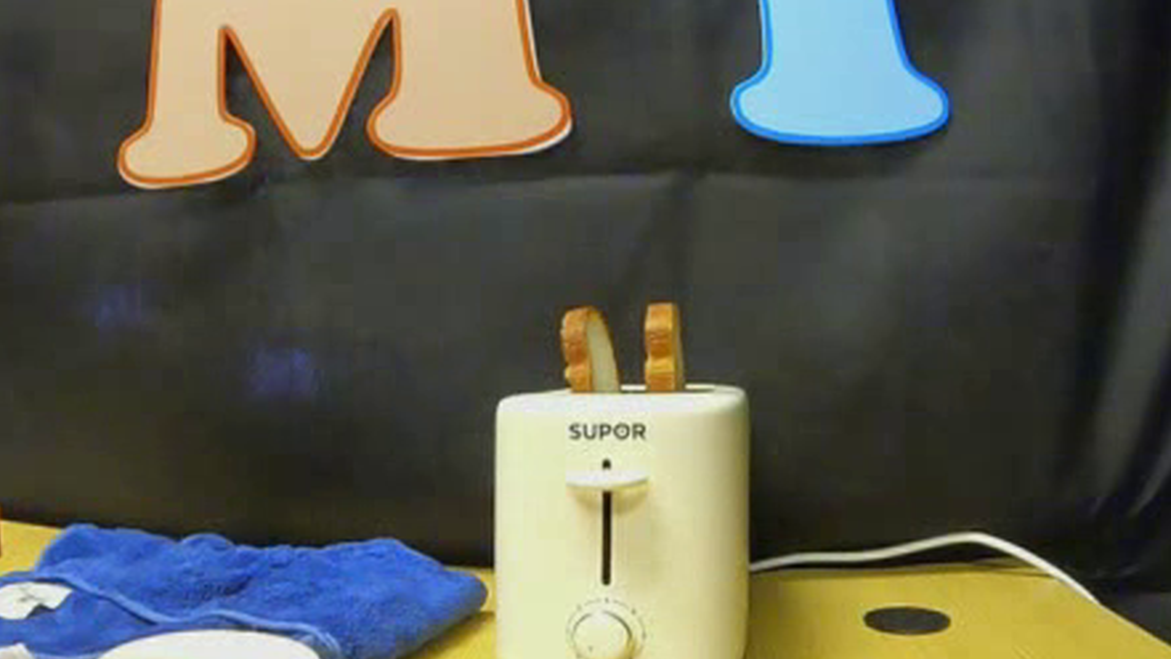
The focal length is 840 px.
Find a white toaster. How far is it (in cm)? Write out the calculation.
Pixel: (622, 463)
Endpoints: (495, 539), (747, 539)
Size in pixels = 747 - 495 = 252 px
Actual size ≈ 12.9 cm
Depth = focal length · actual size / size in pixels = 840 · 12.9 / 252 = 43.0 cm
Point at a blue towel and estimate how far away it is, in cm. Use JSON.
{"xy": [351, 596], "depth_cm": 46.5}
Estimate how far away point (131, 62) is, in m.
0.656
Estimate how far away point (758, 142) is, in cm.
59.4
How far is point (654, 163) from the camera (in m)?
0.611
